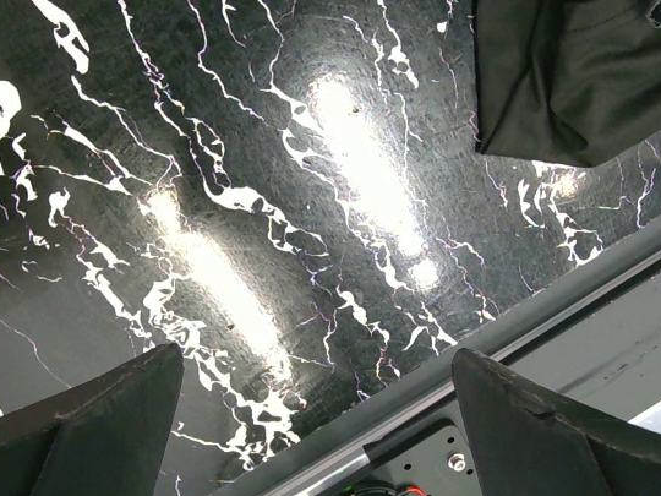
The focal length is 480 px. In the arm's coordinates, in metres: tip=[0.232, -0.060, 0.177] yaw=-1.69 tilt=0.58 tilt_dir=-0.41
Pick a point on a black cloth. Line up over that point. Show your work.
Black cloth: at (582, 78)
Spot straight below the gripper: (270, 248)
Error right in the picture ≈ 0.171 m
Error up in the picture ≈ 0.102 m
Picture right, in the arm's axes = (cos(yaw), sin(yaw)) = (cos(-1.69), sin(-1.69)) = (-0.119, -0.993)
Picture up, in the arm's axes = (-sin(yaw), cos(yaw)) = (0.993, -0.119)
Move = error right × picture right + error up × picture up = 0.171 × (-0.119, -0.993) + 0.102 × (0.993, -0.119) = (0.081, -0.182) m
New position = tip + move = (0.232, -0.060) + (0.081, -0.182) = (0.313, -0.242) m
Length of the move = √(0.081² + (-0.182)²) = 0.199 m
Lined up before the move (within 0.02 m)? 0.199 ≥ 0.02, so no
